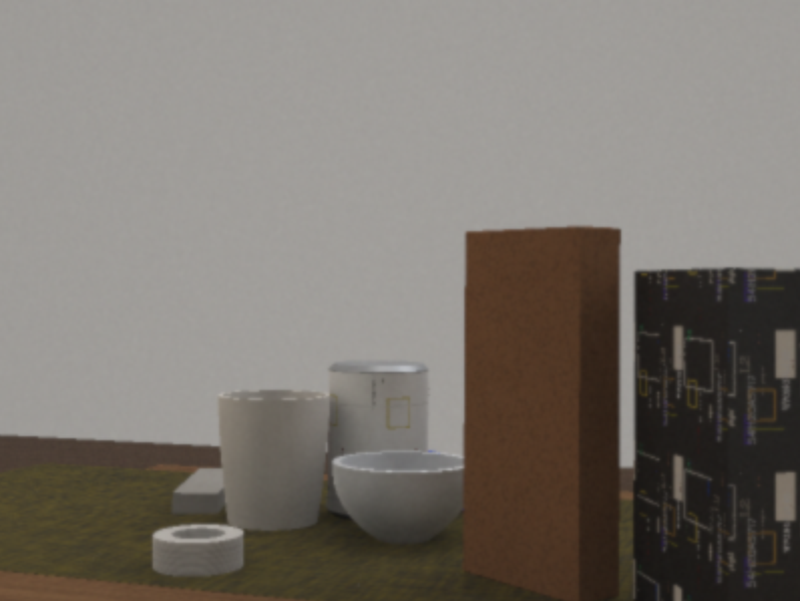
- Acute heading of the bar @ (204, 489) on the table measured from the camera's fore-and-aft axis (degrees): 0°
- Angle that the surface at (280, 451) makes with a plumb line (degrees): 5°
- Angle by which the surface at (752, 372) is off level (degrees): 90°
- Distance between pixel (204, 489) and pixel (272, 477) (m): 0.101 meters
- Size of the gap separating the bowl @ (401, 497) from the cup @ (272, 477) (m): 0.023 meters
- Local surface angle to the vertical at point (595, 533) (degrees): 0°
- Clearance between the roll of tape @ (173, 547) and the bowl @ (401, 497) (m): 0.076 meters
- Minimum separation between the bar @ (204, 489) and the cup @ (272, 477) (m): 0.018 meters
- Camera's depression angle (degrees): 1°
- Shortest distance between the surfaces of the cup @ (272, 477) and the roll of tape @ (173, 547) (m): 0.078 meters
